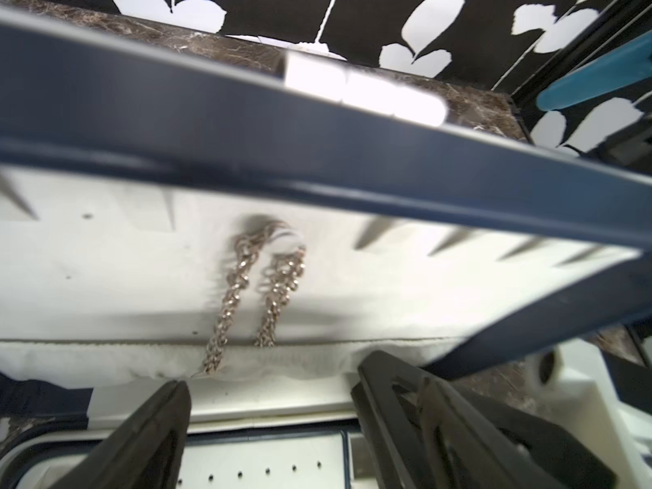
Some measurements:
**Please tell me the depth of the spot at (x=469, y=417) as seen from the camera. Give it in mm. No need to be exact.**
80 millimetres

**Where along the depth axis is the spot at (x=443, y=314), counting from the camera in mm? No need to be exact.**
127 millimetres

**Find the depth of the spot at (x=463, y=21). Give it in mm. No need to be exact.**
450 millimetres

**Looking at this photo, what's the depth of the spot at (x=66, y=424) in mm? No need to be exact.**
128 millimetres

**Depth estimate for the spot at (x=17, y=459), please. Give it in mm. No need to be exact.**
117 millimetres

**Does the spot at (x=282, y=36) appear deeper in the image than the spot at (x=359, y=437)?**
yes

**How far off is the spot at (x=463, y=21) from the spot at (x=469, y=417) in mm? No need to be exact.**
559 millimetres

